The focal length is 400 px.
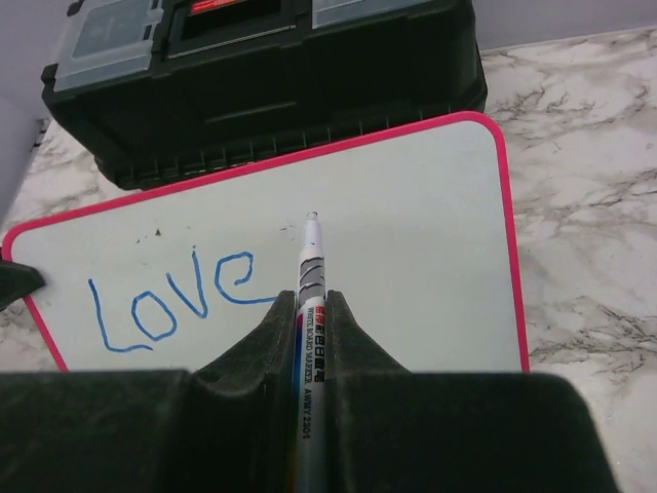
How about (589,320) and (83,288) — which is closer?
(83,288)

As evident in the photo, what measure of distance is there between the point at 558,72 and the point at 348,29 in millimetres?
323

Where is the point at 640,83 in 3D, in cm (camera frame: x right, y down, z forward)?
(35.0, -18.7, 45.1)

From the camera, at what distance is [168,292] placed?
28.4 centimetres

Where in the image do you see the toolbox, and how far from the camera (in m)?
[268, 72], 0.337 m

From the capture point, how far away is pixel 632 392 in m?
0.339

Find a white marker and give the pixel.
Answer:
(310, 269)

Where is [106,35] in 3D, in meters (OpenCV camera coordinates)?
(-0.219, -0.208, 0.388)

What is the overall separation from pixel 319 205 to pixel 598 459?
23.7cm

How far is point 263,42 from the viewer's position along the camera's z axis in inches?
12.66

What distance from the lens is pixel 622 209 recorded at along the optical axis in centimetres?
40.1

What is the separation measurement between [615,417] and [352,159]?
31.1 centimetres

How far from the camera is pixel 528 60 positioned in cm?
50.4

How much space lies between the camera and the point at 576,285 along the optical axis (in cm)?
38.4

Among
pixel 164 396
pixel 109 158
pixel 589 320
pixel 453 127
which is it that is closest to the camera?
pixel 164 396

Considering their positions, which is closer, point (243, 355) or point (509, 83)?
point (243, 355)

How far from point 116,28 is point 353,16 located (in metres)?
0.245

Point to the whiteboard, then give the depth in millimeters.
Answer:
[411,258], 267 millimeters

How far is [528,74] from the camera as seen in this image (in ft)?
1.624

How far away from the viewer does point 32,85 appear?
0.656 meters
